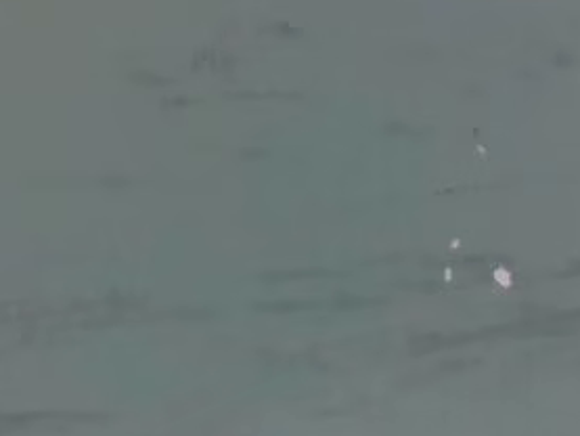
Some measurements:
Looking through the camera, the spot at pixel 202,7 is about 51cm away.
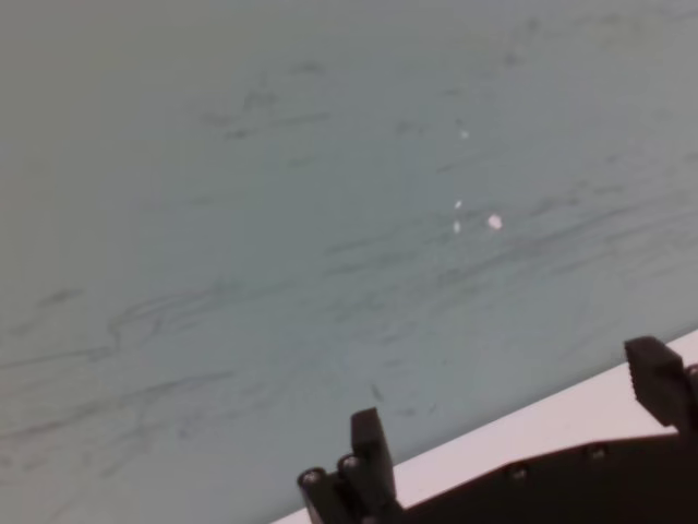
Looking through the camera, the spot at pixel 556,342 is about 44cm away.
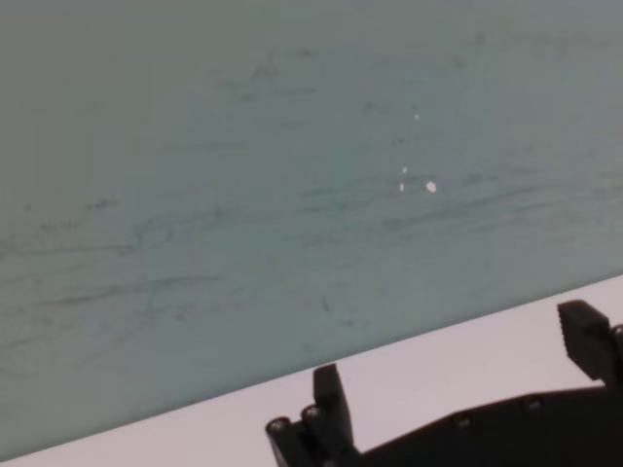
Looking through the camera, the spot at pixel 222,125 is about 41cm away.
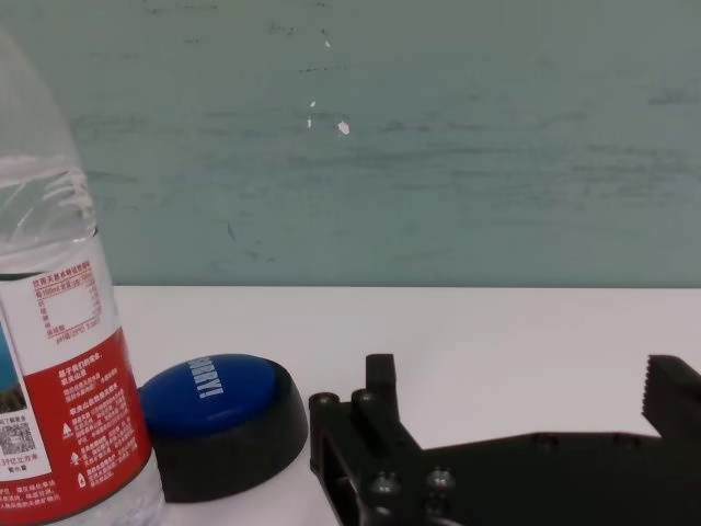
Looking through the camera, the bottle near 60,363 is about 21cm away.
